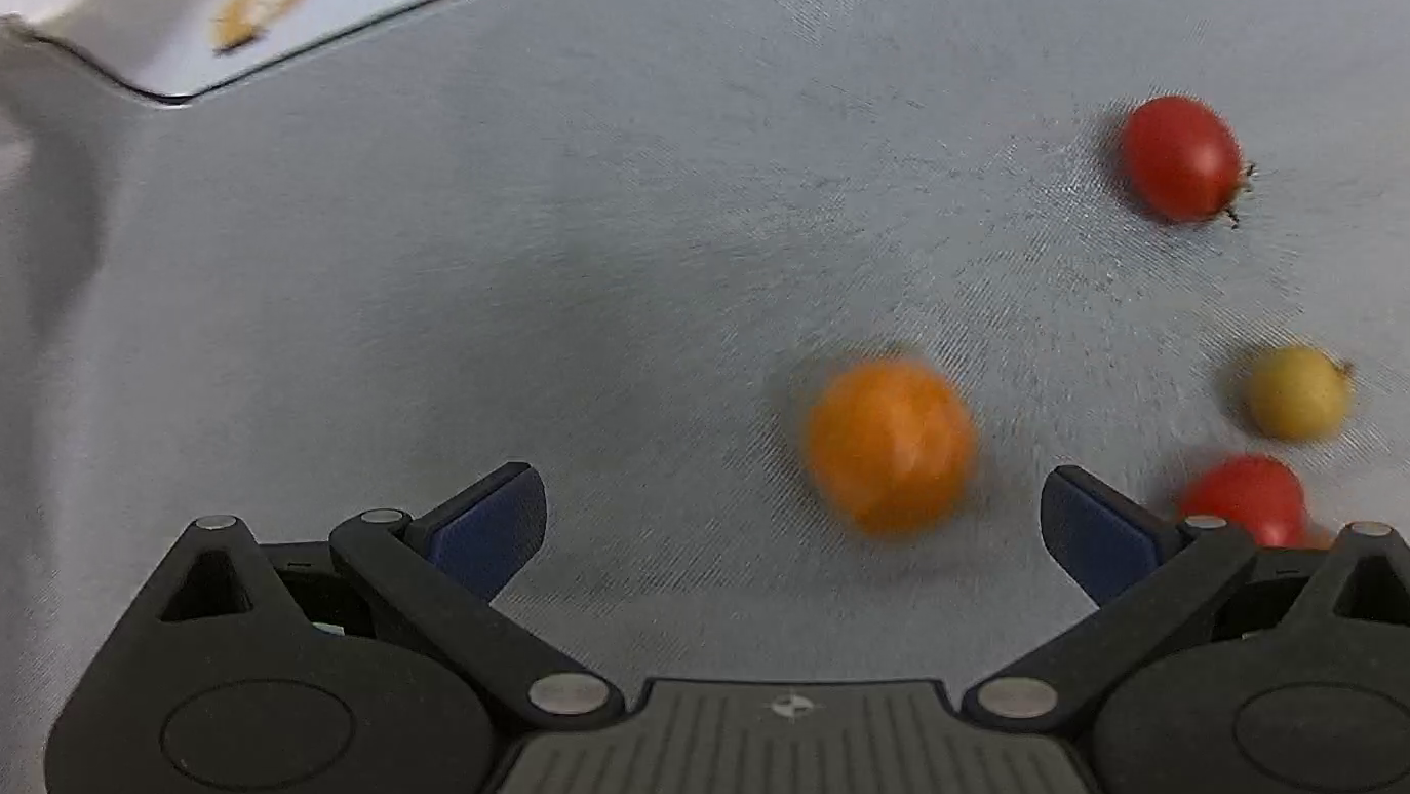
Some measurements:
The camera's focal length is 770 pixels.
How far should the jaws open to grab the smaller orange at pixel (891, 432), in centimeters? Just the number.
3.8
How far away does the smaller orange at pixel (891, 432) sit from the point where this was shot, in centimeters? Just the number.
15.4
